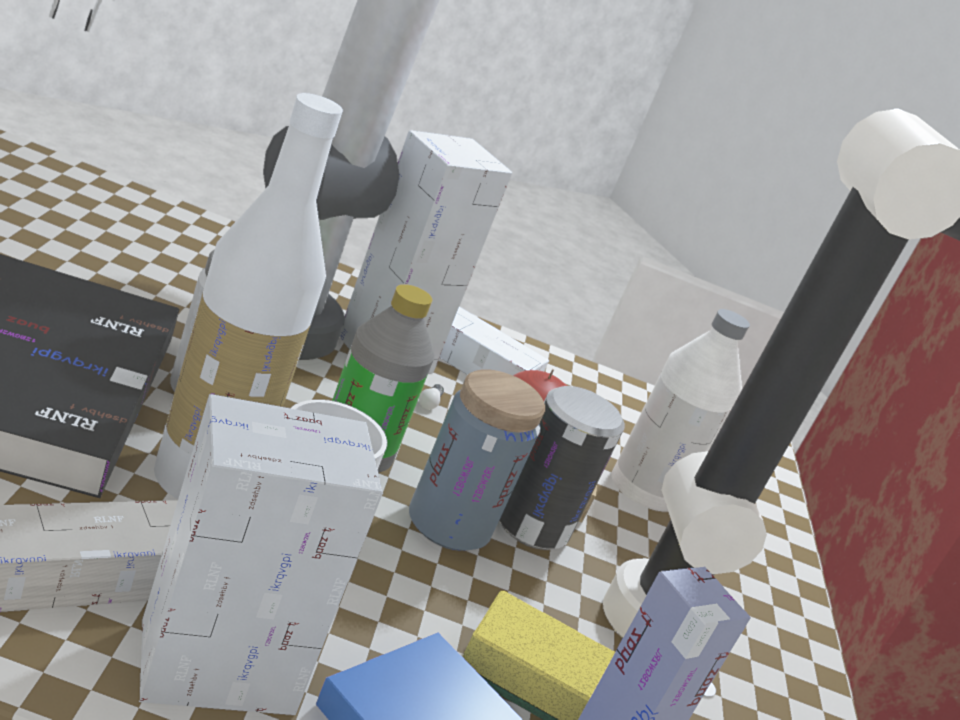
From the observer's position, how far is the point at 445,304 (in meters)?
1.09

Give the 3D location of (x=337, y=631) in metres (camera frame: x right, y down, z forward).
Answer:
(-0.095, 0.181, 0.777)

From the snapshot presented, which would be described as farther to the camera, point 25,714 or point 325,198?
point 325,198

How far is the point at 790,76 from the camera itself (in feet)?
12.11

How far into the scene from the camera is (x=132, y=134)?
10.879 ft

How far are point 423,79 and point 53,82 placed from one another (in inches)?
45.25

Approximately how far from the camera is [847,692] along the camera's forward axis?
924mm

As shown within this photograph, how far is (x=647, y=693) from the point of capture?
0.68 m

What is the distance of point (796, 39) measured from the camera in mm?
3679

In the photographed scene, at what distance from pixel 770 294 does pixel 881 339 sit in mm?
1266

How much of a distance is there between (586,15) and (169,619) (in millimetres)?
3581

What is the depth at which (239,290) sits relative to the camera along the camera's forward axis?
29.87 inches

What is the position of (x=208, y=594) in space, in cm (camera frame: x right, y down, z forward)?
(-14.9, 12.8, 63.7)

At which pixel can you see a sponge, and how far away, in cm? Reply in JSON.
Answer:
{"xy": [536, 659], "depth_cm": 77.0}

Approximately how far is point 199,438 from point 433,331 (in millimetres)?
468

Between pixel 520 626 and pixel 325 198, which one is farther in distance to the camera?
pixel 325 198

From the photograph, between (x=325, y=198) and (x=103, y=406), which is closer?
(x=103, y=406)

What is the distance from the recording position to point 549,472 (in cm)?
90.6
